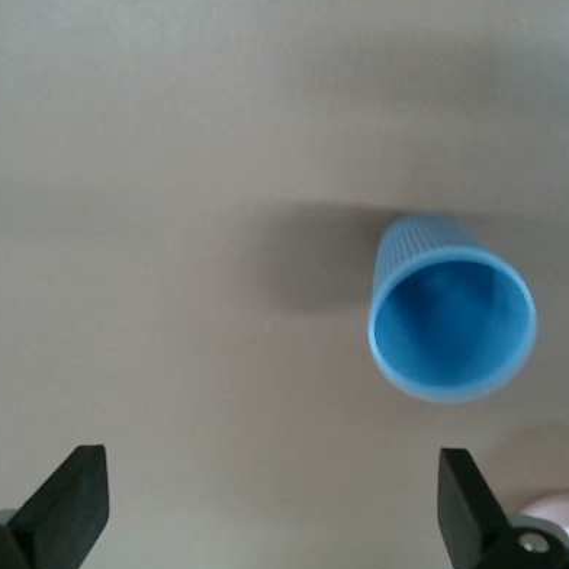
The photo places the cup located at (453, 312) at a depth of 36.3 centimetres.
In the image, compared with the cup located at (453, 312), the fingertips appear lower.
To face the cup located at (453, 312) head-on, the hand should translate 10.4 centimetres right and 1.6 centimetres up.
